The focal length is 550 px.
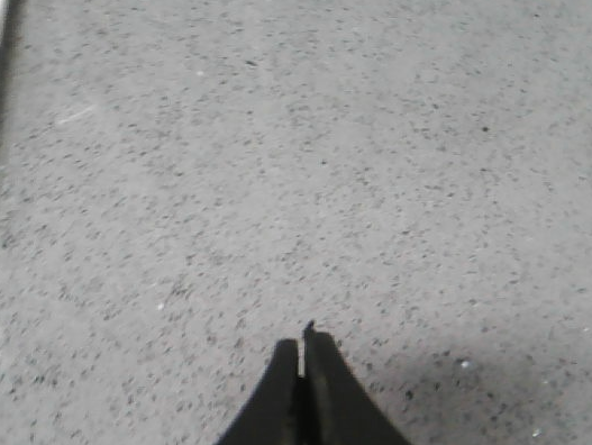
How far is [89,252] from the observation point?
0.812 feet

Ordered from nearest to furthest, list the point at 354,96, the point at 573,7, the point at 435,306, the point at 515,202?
1. the point at 435,306
2. the point at 515,202
3. the point at 354,96
4. the point at 573,7

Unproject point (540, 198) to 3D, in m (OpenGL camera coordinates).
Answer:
(0.113, 0.011, -0.258)

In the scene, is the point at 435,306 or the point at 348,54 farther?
the point at 348,54

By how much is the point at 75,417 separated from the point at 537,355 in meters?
0.18

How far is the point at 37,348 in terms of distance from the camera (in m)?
0.23

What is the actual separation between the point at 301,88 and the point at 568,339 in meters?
0.17

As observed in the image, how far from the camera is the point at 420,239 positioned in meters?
0.25

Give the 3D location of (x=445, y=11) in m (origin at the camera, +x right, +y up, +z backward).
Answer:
(0.084, 0.118, -0.314)

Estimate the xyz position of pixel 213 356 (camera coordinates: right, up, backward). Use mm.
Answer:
(-33, -55, -225)

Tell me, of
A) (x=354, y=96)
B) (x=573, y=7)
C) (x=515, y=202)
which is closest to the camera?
(x=515, y=202)

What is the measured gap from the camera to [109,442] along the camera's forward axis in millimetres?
211

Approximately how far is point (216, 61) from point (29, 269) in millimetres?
142

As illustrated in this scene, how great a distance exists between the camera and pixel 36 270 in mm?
244

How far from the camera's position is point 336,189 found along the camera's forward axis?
0.855ft

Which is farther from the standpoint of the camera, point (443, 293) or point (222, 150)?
point (222, 150)

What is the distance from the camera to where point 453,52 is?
0.985ft

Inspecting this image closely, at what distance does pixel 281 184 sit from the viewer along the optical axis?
0.862ft

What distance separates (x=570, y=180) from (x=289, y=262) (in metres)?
0.14

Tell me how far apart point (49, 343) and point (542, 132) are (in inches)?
9.70

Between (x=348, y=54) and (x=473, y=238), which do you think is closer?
(x=473, y=238)

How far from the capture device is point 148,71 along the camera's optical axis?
0.30 m

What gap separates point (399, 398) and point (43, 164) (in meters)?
0.20
